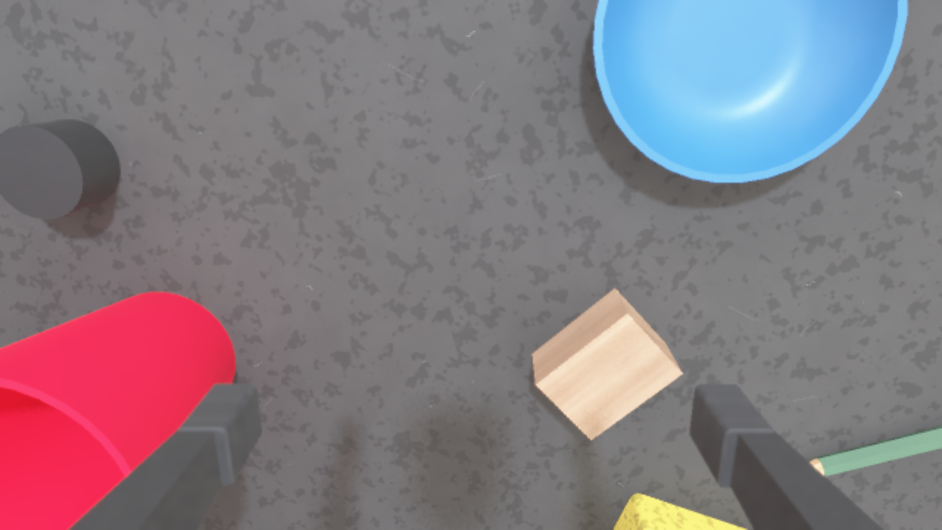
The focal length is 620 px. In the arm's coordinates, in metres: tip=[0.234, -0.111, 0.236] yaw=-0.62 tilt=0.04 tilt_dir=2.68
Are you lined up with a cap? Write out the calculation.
Cap: at (56, 168)
Going straight down, the gripper lands at: (489, 225)
Gap right in the picture ≈ -0.168 m
Gap up in the picture ≈ 0.027 m
Picture right, in the arm's axes = (cos(yaw), sin(yaw)) = (cos(-0.62), sin(-0.62)) = (0.814, -0.581)
Picture up, in the arm's axes = (-sin(yaw), cos(yaw)) = (0.581, 0.814)
Move = gap right · picture right + gap up · picture up = -0.168 · (0.814, -0.581) + 0.027 · (0.581, 0.814) = (-0.121, 0.120) m
New position = tip + move = (0.234, -0.111) + (-0.121, 0.120) = (0.113, 0.009) m
Distance to move = √((-0.121)² + 0.120²) = 0.170 m
Lined up (within 0.02 m)? 0.170 ≥ 0.02, so no
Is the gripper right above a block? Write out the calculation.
Block: at (604, 365)
Going straight down, the gripper lands at: (489, 225)
Gap right in the picture ≈ 0.048 m
Gap up in the picture ≈ -0.050 m
Picture right, in the arm's axes = (cos(yaw), sin(yaw)) = (cos(-0.62), sin(-0.62)) = (0.814, -0.581)
Picture up, in the arm's axes = (-sin(yaw), cos(yaw)) = (0.581, 0.814)
Move = gap right · picture right + gap up · picture up = 0.048 · (0.814, -0.581) + (-0.050) · (0.581, 0.814) = (0.010, -0.069) m
New position = tip + move = (0.234, -0.111) + (0.010, -0.069) = (0.244, -0.180) m
Distance to move = √(0.010² + (-0.069)²) = 0.070 m
Lined up (within 0.02 m)? 0.070 ≥ 0.02, so no
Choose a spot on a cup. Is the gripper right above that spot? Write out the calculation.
Cup: at (106, 389)
Going straight down, the gripper lands at: (489, 225)
Gap right in the picture ≈ -0.122 m
Gap up in the picture ≈ -0.034 m
Picture right, in the arm's axes = (cos(yaw), sin(yaw)) = (cos(-0.62), sin(-0.62)) = (0.814, -0.581)
Picture up, in the arm's axes = (-sin(yaw), cos(yaw)) = (0.581, 0.814)
Move = gap right · picture right + gap up · picture up = -0.122 · (0.814, -0.581) + (-0.034) · (0.581, 0.814) = (-0.119, 0.043) m
New position = tip + move = (0.234, -0.111) + (-0.119, 0.043) = (0.115, -0.068) m
Distance to move = √((-0.119)² + 0.043²) = 0.127 m
Lined up (within 0.02 m)? 0.127 ≥ 0.02, so no
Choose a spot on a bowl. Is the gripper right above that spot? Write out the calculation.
Bowl: at (742, 78)
Going straight down, the gripper lands at: (489, 225)
Gap right in the picture ≈ 0.097 m
Gap up in the picture ≈ 0.061 m
Picture right, in the arm's axes = (cos(yaw), sin(yaw)) = (cos(-0.62), sin(-0.62)) = (0.814, -0.581)
Picture up, in the arm's axes = (-sin(yaw), cos(yaw)) = (0.581, 0.814)
Move = gap right · picture right + gap up · picture up = 0.097 · (0.814, -0.581) + 0.061 · (0.581, 0.814) = (0.114, -0.007) m
New position = tip + move = (0.234, -0.111) + (0.114, -0.007) = (0.348, -0.118) m
Distance to move = √(0.114² + (-0.007)²) = 0.114 m
Lined up (within 0.02 m)? 0.114 ≥ 0.02, so no
